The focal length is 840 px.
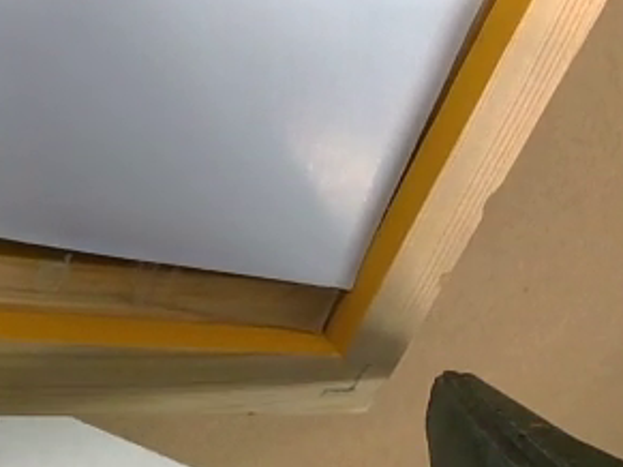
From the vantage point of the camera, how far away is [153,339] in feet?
0.450

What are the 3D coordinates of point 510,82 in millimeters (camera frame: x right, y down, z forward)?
(32, -24, 140)

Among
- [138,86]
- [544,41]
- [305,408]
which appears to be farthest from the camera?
[305,408]

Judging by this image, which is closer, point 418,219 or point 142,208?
point 142,208

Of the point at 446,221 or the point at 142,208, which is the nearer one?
the point at 142,208

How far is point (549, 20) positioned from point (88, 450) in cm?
11.9

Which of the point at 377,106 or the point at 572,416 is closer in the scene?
the point at 377,106

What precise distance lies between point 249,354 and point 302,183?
0.105 feet

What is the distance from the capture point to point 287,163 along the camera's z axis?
13.8 cm

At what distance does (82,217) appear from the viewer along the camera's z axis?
0.125 m

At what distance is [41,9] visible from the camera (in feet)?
0.347

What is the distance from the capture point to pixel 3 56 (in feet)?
0.350

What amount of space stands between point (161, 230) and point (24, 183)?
2.4 cm

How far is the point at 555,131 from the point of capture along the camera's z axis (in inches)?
7.06

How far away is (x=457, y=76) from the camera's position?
14.2 cm

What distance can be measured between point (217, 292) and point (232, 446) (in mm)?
56

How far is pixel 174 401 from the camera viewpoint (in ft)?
0.479

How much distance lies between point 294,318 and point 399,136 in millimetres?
40

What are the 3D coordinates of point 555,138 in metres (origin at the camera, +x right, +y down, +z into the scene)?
(0.051, -0.020, 0.181)

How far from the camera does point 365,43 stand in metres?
0.131

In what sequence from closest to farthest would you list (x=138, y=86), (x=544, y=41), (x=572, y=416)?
(x=138, y=86) → (x=544, y=41) → (x=572, y=416)

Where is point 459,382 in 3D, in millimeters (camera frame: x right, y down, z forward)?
(24, 24, 136)
